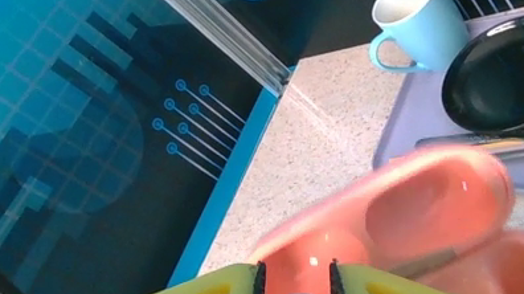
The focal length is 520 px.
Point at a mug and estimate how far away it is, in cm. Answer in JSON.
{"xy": [414, 28], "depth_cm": 56.4}
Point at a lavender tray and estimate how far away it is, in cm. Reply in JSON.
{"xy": [421, 125], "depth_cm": 58.7}
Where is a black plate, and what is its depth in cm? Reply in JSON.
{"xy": [516, 72], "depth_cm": 53.2}
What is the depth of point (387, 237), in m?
0.104
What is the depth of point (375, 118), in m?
0.656
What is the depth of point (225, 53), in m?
0.877
